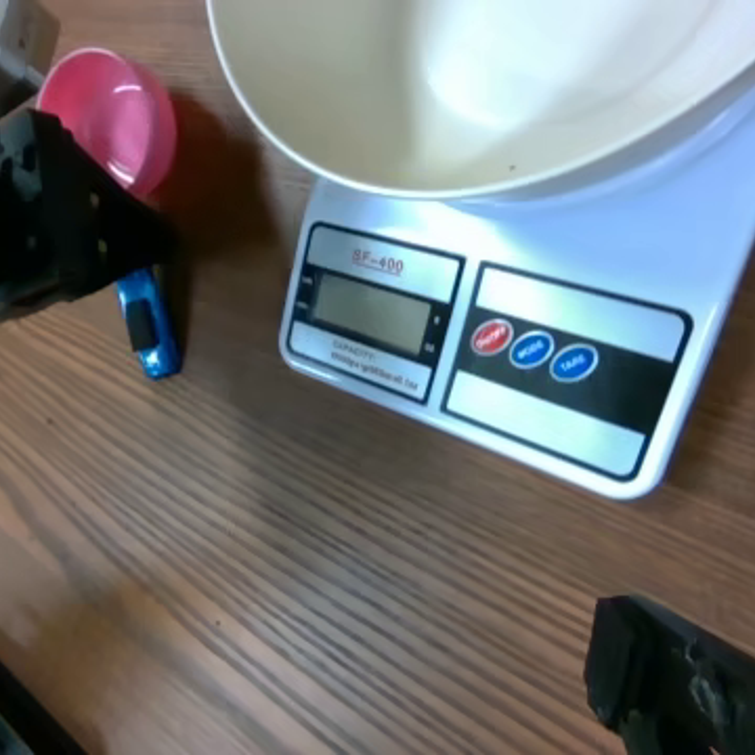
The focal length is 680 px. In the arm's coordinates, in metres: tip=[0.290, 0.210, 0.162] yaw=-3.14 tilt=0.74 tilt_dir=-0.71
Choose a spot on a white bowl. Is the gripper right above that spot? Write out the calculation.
White bowl: at (430, 97)
Spot straight below the gripper: (566, 490)
Gap right in the picture ≈ -0.035 m
Gap up in the picture ≈ 0.134 m
Picture right, in the arm's axes = (cos(yaw), sin(yaw)) = (cos(-3.14), sin(-3.14)) = (-1.000, -0.002)
Picture up, in the arm's axes = (-sin(yaw), cos(yaw)) = (0.002, -1.000)
Move = gap right × picture right + gap up × picture up = -0.035 × (-1.000, -0.002) + 0.134 × (0.002, -1.000) = (0.035, -0.134) m
New position = tip + move = (0.290, 0.210) + (0.035, -0.134) = (0.325, 0.076) m
Distance to move = √(0.035² + (-0.134)²) = 0.138 m
Lined up (within 0.02 m)? 0.138 ≥ 0.02, so no
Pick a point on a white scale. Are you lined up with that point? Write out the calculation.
White scale: at (514, 317)
Spot straight below the gripper: (566, 490)
Gap right in the picture ≈ -0.012 m
Gap up in the picture ≈ 0.059 m
Picture right, in the arm's axes = (cos(yaw), sin(yaw)) = (cos(-3.14), sin(-3.14)) = (-1.000, -0.002)
Picture up, in the arm's axes = (-sin(yaw), cos(yaw)) = (0.002, -1.000)
Move = gap right × picture right + gap up × picture up = -0.012 × (-1.000, -0.002) + 0.059 × (0.002, -1.000) = (0.012, -0.059) m
New position = tip + move = (0.290, 0.210) + (0.012, -0.059) = (0.302, 0.151) m
Distance to move = √(0.012² + (-0.059)²) = 0.060 m
Lined up (within 0.02 m)? 0.060 ≥ 0.02, so no
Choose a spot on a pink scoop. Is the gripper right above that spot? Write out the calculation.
Pink scoop: at (105, 95)
Spot straight below the gripper: (566, 490)
Gap right in the picture ≈ -0.212 m
Gap up in the picture ≈ 0.181 m
Picture right, in the arm's axes = (cos(yaw), sin(yaw)) = (cos(-3.14), sin(-3.14)) = (-1.000, -0.002)
Picture up, in the arm's axes = (-sin(yaw), cos(yaw)) = (0.002, -1.000)
Move = gap right × picture right + gap up × picture up = -0.212 × (-1.000, -0.002) + 0.181 × (0.002, -1.000) = (0.212, -0.181) m
New position = tip + move = (0.290, 0.210) + (0.212, -0.181) = (0.502, 0.029) m
Distance to move = √(0.212² + (-0.181)²) = 0.279 m
Lined up (within 0.02 m)? 0.279 ≥ 0.02, so no
